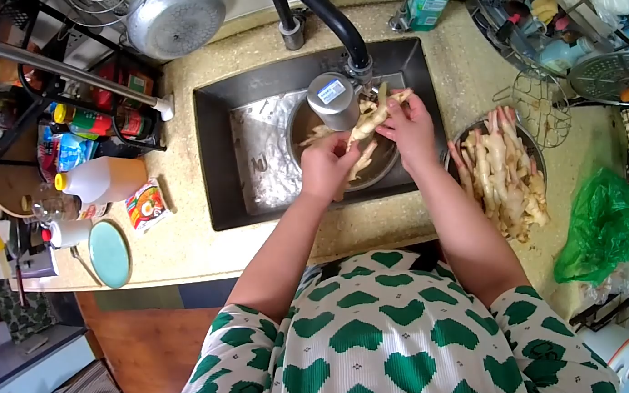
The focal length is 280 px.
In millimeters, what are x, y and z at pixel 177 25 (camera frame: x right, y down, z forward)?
(-240, -288, 370)

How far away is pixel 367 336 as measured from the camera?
9.23 inches

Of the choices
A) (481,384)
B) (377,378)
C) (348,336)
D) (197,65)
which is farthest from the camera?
(197,65)

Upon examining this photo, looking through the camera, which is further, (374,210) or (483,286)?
(374,210)

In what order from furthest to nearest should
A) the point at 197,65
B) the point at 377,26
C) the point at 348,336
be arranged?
the point at 197,65, the point at 377,26, the point at 348,336

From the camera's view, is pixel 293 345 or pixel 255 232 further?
pixel 255 232

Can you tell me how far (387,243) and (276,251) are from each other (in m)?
0.268

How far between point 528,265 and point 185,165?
34.80 inches

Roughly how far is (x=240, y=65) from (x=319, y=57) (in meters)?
0.191

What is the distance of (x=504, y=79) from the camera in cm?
52.2

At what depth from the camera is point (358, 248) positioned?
1.912 ft

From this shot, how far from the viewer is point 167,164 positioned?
0.627 m

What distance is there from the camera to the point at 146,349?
1674 mm

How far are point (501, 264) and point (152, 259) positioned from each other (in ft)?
2.498

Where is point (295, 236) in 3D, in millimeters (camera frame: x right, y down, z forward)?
(-30, 60, 425)

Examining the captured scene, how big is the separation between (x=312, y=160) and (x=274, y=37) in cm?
34.8

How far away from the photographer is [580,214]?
0.501 m

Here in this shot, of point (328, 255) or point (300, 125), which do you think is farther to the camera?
point (300, 125)

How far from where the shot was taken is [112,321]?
1.622 metres

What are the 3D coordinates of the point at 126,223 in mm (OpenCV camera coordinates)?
(-526, 71, 650)

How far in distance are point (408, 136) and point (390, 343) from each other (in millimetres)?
304

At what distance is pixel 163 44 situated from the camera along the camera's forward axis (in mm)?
391

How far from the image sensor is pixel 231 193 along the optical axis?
0.851 metres
